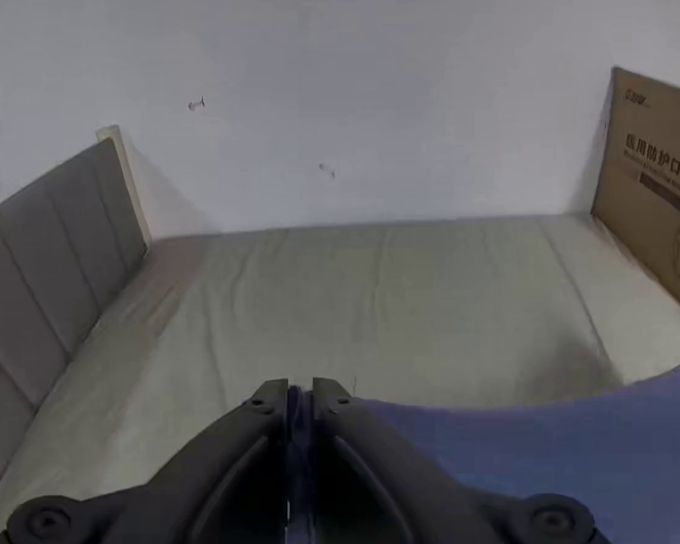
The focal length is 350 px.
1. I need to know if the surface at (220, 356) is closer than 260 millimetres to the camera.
Nope.
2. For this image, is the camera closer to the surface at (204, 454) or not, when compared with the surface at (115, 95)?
Yep.
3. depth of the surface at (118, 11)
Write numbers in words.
Six hundred four millimetres.
